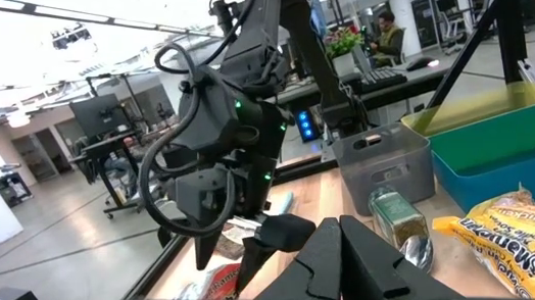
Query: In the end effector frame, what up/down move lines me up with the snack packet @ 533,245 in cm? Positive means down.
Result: 9.1
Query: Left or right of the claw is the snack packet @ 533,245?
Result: right
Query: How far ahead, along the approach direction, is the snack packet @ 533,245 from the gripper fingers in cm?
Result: 13.5
